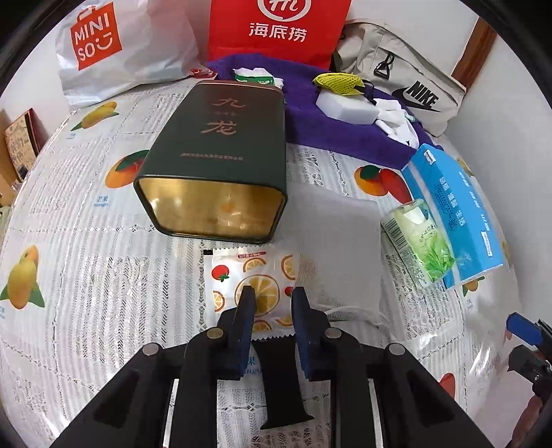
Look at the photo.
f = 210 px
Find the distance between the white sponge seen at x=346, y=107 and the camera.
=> Approximately 8.6 in.
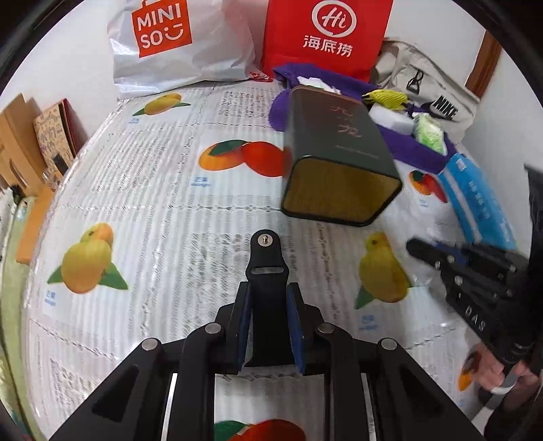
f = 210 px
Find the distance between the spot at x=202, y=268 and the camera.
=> Approximately 5.3 in.
